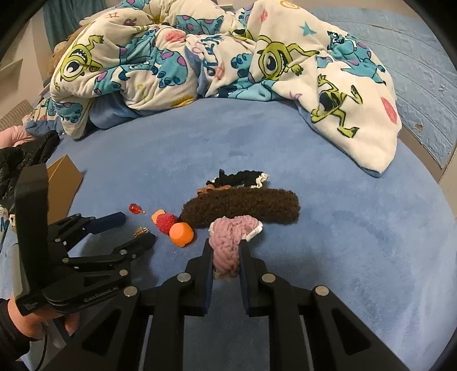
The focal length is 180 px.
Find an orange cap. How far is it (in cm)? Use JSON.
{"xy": [181, 233], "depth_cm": 17.2}
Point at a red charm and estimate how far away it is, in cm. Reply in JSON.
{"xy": [134, 207], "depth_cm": 22.1}
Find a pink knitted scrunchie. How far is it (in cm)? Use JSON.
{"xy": [227, 232], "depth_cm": 12.7}
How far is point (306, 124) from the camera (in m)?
0.288
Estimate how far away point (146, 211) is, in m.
0.223
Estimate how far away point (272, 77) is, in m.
0.435
